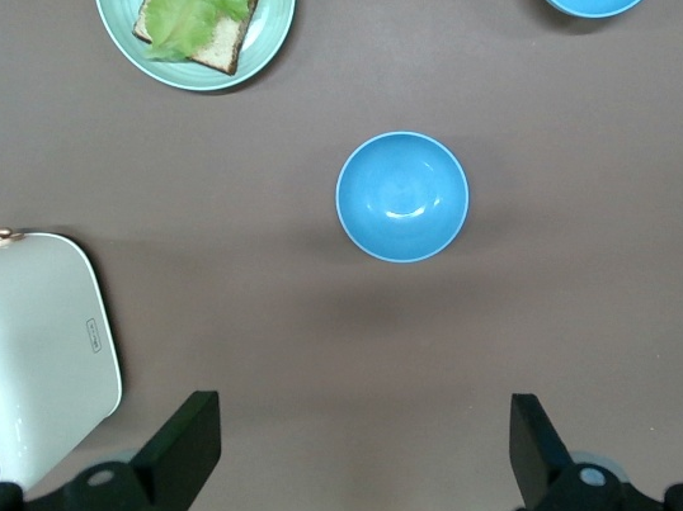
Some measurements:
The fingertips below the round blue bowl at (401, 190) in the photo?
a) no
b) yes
b)
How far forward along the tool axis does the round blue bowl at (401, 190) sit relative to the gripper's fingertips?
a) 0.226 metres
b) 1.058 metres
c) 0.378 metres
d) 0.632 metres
c)
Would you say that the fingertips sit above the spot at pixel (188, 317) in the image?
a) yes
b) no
b)
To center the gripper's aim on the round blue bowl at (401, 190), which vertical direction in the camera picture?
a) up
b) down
a)
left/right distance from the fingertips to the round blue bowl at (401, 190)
0.013 metres to the right
